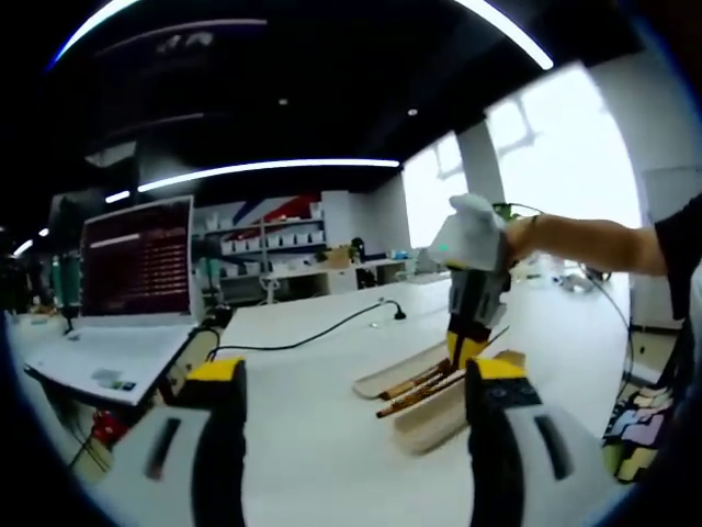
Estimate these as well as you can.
Which object, point column 291, row 236 or point column 484, row 123, has more distance to the camera? Point column 291, row 236.
I want to know how far point column 423, row 217 is from the camera. 4.08 meters.
How far away from the viewer does point column 380, row 322 sit? 0.65 meters.
Identify whichever of point column 229, row 287 and point column 480, row 122 lies farther from the camera. Point column 229, row 287.
From where this photo was taken, how far away is point column 369, row 335? 0.56 meters.
